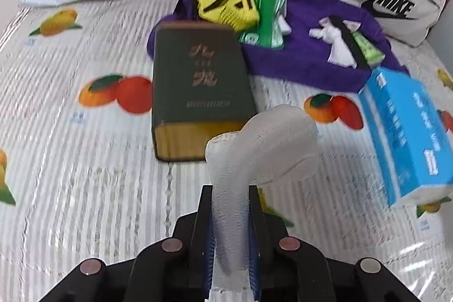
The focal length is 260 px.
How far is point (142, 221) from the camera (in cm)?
19.2
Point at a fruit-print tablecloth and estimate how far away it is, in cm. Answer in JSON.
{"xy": [31, 206], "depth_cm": 17.4}
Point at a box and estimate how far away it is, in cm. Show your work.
Pixel: (198, 90)
Opposite edges: (152, 92), (252, 90)
Span in pixels = √((252 - 152)² + (92 - 90)²) = 100 px
True span ≈ 7.7 cm
Distance from the camera = focal length × true span / span in pixels = 260 × 7.7 / 100 = 20.0 cm
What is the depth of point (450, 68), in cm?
55.3
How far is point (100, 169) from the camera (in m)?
0.209
